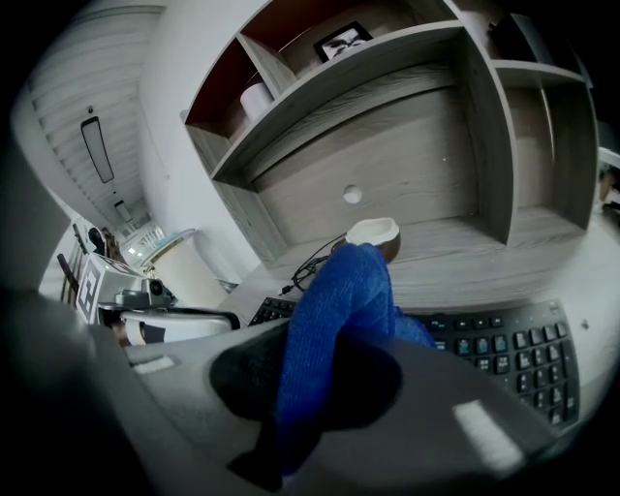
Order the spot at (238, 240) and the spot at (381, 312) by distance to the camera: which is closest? It looks like the spot at (381, 312) is nearer.
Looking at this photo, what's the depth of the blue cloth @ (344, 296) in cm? Depth: 7.7 cm.
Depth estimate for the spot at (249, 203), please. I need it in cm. Somewhere near 46.3 cm.
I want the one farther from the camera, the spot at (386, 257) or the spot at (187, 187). That's the spot at (187, 187).
